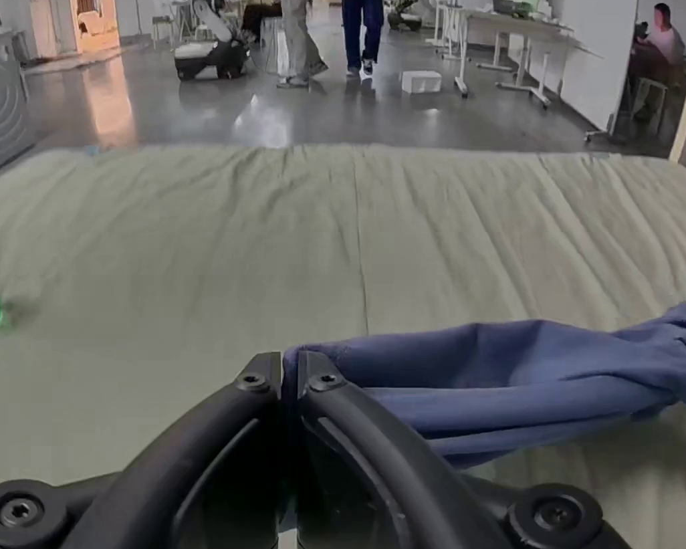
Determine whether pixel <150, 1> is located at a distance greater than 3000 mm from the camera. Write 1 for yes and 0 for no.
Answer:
1
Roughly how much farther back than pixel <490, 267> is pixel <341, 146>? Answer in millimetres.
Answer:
Around 306 mm.
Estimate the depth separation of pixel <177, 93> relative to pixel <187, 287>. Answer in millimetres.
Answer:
Around 2457 mm.
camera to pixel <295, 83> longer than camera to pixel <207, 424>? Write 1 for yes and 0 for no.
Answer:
1
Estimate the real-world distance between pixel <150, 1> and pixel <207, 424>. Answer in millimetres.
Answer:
Around 7223 mm.
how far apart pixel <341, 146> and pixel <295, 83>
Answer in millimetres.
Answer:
Around 2684 mm.
